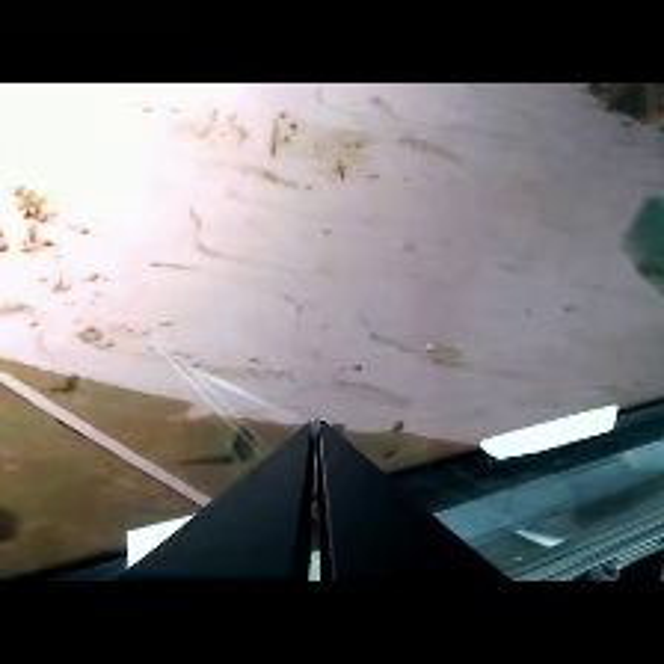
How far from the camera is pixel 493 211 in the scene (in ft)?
1.340

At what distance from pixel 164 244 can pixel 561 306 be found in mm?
281

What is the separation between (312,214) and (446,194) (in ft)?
0.276

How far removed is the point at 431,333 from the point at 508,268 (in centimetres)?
6.4

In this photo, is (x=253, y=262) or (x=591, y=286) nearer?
(x=253, y=262)

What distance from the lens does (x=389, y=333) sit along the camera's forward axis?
40.2 centimetres

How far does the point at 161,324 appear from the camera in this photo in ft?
1.075

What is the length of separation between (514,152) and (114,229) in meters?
0.231

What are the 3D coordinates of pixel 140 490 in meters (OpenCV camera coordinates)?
(-0.084, 0.074, 0.357)

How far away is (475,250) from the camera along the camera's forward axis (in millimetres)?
411

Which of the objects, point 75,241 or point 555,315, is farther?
point 555,315

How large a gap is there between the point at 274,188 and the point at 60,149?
0.317ft

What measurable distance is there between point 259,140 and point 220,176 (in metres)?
0.024

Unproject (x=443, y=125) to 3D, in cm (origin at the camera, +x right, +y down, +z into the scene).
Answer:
(7.0, -11.3, 36.9)

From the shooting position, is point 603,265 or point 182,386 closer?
point 182,386

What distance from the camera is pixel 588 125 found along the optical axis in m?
0.425

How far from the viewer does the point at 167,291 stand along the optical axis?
32.3 cm

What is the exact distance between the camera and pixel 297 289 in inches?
14.10

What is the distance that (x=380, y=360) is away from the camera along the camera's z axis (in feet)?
1.335

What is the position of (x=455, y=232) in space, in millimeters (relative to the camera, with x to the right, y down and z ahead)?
(82, -61, 398)

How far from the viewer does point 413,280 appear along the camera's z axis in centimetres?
39.6
